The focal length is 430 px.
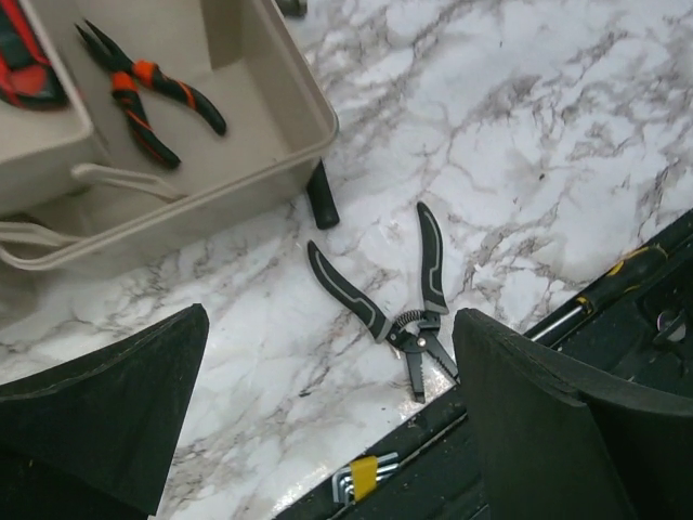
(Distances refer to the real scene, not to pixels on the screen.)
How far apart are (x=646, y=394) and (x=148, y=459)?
0.111 meters

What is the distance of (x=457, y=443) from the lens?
1.161ft

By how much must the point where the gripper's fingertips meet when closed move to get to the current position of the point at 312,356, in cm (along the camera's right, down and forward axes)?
(-2.4, 5.7, 20.2)

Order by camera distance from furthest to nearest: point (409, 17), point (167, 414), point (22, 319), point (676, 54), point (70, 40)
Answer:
1. point (676, 54)
2. point (409, 17)
3. point (70, 40)
4. point (22, 319)
5. point (167, 414)

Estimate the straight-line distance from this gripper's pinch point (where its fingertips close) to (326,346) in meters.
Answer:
0.211

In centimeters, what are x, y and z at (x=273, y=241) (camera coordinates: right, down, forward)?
(-6.6, -2.1, 36.9)

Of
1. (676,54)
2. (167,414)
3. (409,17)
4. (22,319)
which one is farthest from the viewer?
(676,54)

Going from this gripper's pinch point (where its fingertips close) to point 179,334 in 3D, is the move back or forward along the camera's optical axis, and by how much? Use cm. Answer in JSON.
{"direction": "back", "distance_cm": 2.4}

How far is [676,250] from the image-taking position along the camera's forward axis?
43.0cm

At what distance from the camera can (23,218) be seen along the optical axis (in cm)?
23.9

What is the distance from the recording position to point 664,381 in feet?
1.290

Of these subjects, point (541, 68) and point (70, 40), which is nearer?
point (70, 40)

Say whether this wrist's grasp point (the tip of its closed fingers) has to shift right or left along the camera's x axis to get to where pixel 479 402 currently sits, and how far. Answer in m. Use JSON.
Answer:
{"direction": "right", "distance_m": 0.043}

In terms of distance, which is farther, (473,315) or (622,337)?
(622,337)

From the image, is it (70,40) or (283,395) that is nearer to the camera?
(283,395)

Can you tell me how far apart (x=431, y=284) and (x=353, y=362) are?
3.76 inches

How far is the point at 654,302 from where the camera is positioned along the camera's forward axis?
408 millimetres

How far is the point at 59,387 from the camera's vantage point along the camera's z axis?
0.080 metres

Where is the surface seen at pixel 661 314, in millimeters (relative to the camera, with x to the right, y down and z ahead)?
(302, 48, 406)

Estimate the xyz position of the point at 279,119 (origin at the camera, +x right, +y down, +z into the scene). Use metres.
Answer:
(-0.061, -0.127, 0.371)

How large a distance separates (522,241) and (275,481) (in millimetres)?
305

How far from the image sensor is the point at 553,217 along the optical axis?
42.0 centimetres

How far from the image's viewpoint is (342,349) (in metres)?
0.356

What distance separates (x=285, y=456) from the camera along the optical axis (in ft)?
1.081

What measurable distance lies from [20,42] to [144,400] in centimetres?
23.3

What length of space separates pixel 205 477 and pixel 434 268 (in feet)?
0.817

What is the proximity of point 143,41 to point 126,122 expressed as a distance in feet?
0.286
